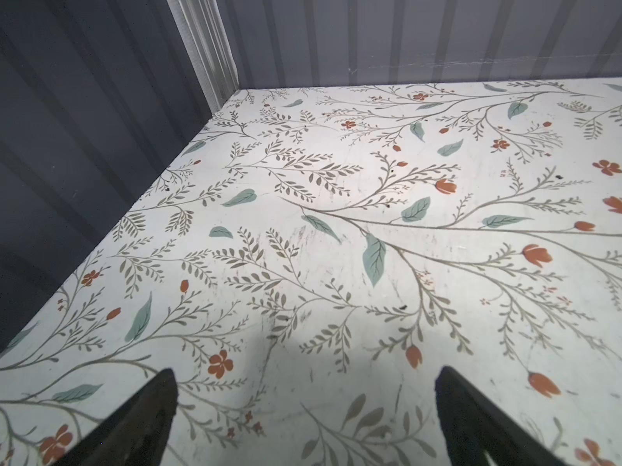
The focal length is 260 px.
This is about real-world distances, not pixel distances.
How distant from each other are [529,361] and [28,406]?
0.277 m

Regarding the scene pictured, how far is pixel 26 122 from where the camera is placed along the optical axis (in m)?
0.214

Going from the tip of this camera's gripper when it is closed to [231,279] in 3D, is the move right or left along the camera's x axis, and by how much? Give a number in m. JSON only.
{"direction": "left", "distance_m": 0.054}

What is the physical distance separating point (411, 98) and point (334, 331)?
0.883 feet

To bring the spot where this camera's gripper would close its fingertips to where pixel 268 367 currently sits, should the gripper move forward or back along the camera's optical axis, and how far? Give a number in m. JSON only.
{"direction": "forward", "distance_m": 0.052}

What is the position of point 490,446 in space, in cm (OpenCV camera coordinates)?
(4.6, 5.2, 6.8)

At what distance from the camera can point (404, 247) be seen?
183mm

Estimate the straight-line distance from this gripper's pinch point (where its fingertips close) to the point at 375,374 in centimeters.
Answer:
5.9

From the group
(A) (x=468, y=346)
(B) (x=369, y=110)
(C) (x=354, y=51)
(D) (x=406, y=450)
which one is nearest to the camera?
(D) (x=406, y=450)

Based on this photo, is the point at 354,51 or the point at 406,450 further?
the point at 354,51

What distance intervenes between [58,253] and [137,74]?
20.5cm

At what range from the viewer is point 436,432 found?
0.120 m

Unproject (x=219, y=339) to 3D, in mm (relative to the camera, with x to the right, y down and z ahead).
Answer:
(-57, 61, 160)

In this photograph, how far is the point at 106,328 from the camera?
17.4cm

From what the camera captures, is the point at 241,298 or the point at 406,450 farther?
the point at 241,298

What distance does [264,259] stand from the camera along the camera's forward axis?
0.192 metres

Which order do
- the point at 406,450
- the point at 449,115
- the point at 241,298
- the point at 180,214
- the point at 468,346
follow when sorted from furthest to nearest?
the point at 449,115
the point at 180,214
the point at 241,298
the point at 468,346
the point at 406,450

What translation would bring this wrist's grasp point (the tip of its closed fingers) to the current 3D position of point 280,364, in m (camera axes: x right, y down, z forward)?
(-0.015, 0.018, 0.052)

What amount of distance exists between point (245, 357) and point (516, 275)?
16.8 centimetres

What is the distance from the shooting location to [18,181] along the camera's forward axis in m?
0.213

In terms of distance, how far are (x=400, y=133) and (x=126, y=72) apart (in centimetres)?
30.9

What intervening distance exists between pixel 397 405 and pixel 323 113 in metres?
0.283

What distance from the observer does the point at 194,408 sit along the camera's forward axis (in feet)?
0.453

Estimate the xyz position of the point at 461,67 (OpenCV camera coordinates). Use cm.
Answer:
(19.6, -20.2, 34.6)

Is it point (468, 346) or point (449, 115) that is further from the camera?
point (449, 115)

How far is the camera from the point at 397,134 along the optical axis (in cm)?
26.6

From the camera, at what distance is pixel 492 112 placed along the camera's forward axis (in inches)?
10.53
